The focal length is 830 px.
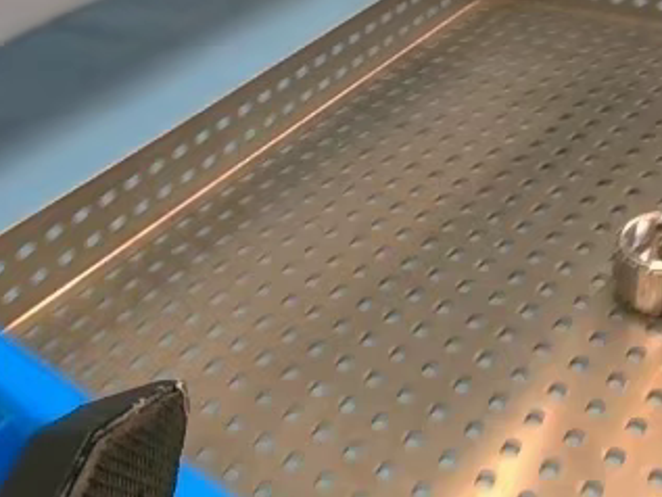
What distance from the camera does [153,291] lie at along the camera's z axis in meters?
0.36

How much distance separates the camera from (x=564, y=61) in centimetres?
45.9

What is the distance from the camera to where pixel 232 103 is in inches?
16.75

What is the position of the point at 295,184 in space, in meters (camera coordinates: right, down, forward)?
(-0.017, -0.031, 0.405)

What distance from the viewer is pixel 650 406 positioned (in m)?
0.26

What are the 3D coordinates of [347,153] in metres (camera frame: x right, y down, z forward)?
(0.009, -0.048, 0.418)

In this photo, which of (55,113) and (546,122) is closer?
(546,122)

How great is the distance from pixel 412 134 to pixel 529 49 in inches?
4.39

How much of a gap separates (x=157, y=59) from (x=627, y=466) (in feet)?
1.38

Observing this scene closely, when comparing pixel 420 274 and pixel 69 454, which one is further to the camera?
pixel 420 274

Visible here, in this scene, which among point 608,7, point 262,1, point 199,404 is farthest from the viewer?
point 262,1

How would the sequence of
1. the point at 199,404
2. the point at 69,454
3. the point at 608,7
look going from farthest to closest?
the point at 608,7
the point at 199,404
the point at 69,454

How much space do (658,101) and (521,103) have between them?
0.07m

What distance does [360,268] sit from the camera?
0.34m

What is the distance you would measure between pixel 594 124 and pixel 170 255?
8.57 inches

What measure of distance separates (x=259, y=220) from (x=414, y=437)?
0.15 meters

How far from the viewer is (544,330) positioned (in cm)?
29.6

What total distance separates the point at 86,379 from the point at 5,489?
10.17 inches

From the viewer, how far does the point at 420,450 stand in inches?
10.36

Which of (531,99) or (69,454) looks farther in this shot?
(531,99)

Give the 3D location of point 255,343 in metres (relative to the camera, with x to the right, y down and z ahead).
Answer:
(-0.029, 0.037, 0.317)

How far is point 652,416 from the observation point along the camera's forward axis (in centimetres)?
25.8

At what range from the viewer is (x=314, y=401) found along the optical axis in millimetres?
288
